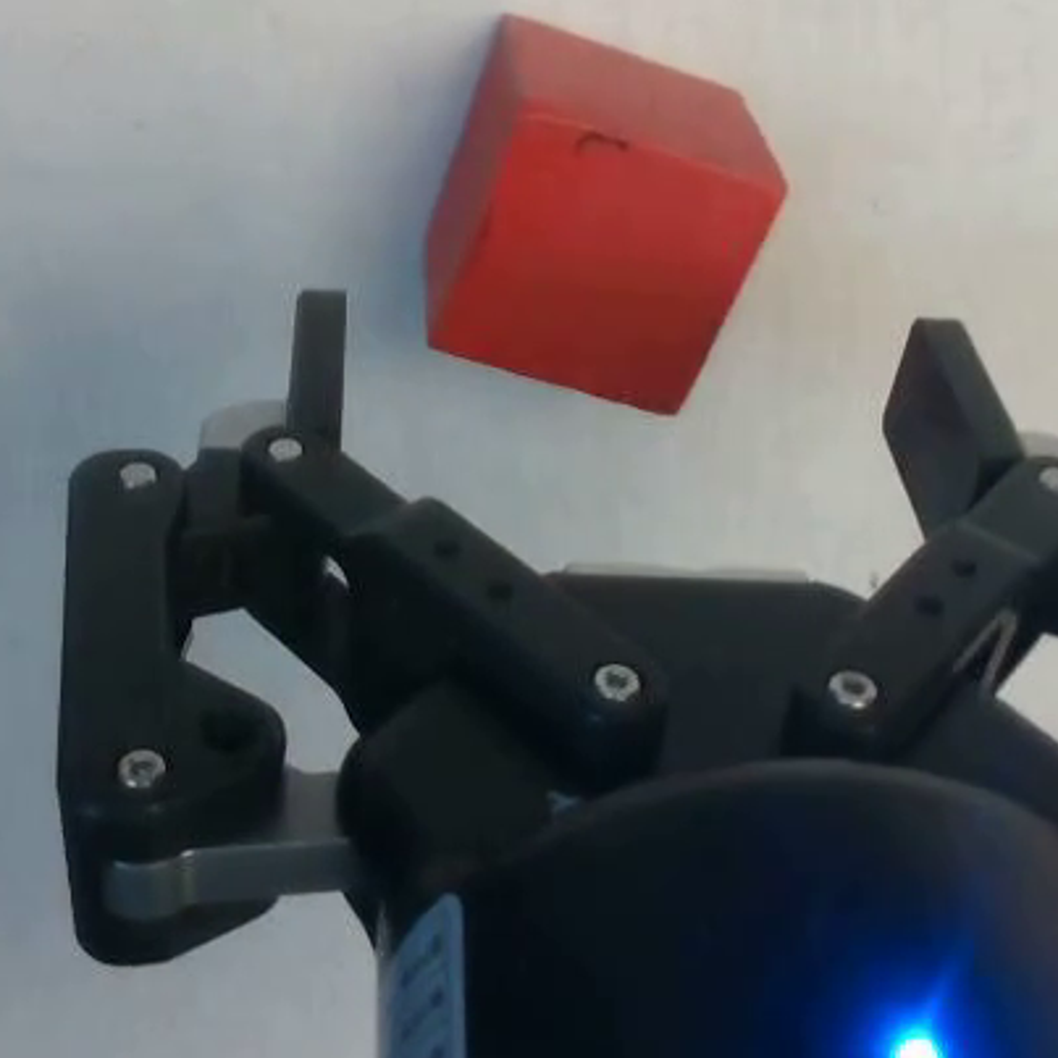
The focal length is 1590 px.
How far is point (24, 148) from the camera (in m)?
0.320
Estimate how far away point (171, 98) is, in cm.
31.4
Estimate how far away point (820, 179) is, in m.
0.326
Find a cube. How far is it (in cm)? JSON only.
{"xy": [599, 213], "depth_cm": 27.7}
